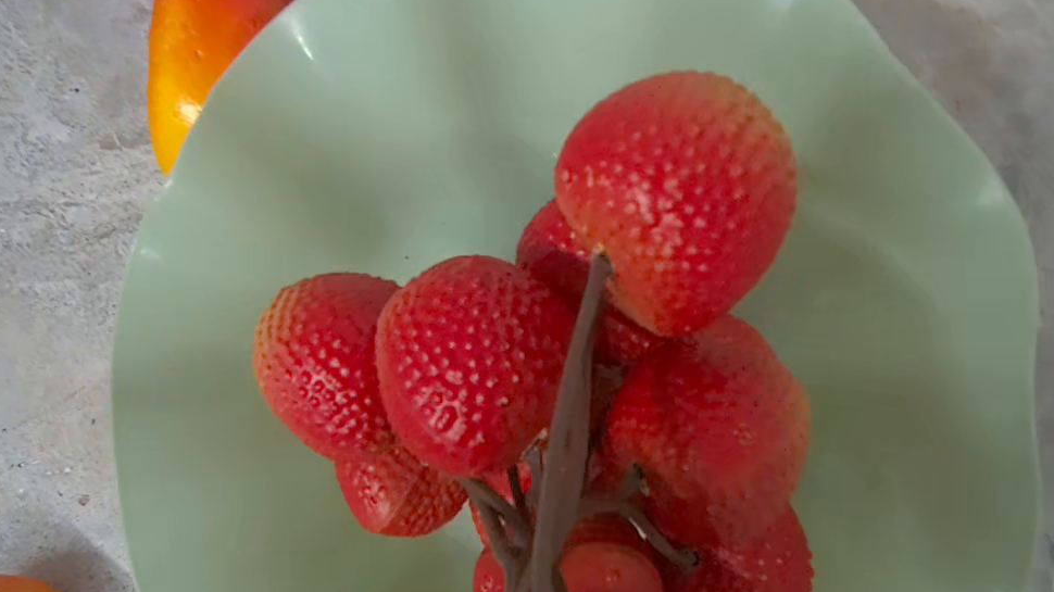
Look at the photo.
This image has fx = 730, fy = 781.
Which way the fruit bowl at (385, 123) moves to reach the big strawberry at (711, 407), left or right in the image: right.
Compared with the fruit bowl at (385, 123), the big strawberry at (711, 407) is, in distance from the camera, closer.
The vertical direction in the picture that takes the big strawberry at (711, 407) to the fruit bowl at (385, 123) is up.
